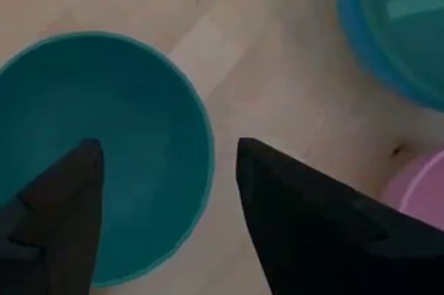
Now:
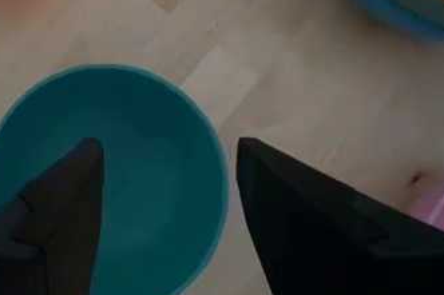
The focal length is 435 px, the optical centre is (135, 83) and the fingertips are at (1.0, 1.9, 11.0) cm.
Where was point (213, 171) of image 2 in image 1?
[200, 143]
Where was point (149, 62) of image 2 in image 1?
[137, 30]
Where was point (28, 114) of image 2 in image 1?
[13, 81]
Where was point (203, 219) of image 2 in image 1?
[190, 189]
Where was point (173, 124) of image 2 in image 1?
[161, 94]
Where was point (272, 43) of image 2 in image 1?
[259, 15]
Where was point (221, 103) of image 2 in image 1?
[208, 74]
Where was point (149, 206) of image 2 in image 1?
[136, 176]
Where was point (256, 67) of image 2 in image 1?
[243, 39]
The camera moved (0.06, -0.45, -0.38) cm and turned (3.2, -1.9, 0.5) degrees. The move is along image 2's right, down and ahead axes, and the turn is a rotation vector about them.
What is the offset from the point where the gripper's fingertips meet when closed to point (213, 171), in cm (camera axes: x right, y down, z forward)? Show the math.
Match in image 1: (200, 143)
Lens distortion: small
Without the rotation = (200, 143) rotated by (-3.2, 1.9, -0.5) degrees = (216, 168)
Shift in x = 216 − 213 = 3 px, too small to triangulate
Depth ≈ 26.5 cm
Right of the camera = (x − centre x) × depth ÷ focal length = (213 − 135) × 26.5 ÷ 435 = 4.8 cm
Down from the camera = (y − centre y) × depth ÷ focal length = (171 − 83) × 26.5 ÷ 435 = 5.4 cm
Offset = (right, down, depth) − fingertips = (4.8, 5.4, 26.5) − (1.0, 1.9, 11.0) = (3.8, 3.5, 15.5) cm
If I closed now, would that point be between the fingertips? no
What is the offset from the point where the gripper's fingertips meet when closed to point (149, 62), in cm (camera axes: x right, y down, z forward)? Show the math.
Match in image 1: (137, 30)
Lens distortion: small
Without the rotation = (137, 30) rotated by (-3.2, 1.9, -0.5) degrees = (151, 54)
Shift in y = 54 − 62 = -8 px, too small to triangulate
Depth ≈ 34.3 cm
Right of the camera = (x − centre x) × depth ÷ focal length = (149 − 135) × 34.3 ÷ 435 = 1.1 cm
Down from the camera = (y − centre y) × depth ÷ focal length = (62 − 83) × 34.3 ÷ 435 = -1.7 cm
Offset = (right, down, depth) − fingertips = (1.1, -1.7, 34.3) − (1.0, 1.9, 11.0) = (0.1, -3.6, 23.3) cm
If I closed now, would that point be between the fingertips? no
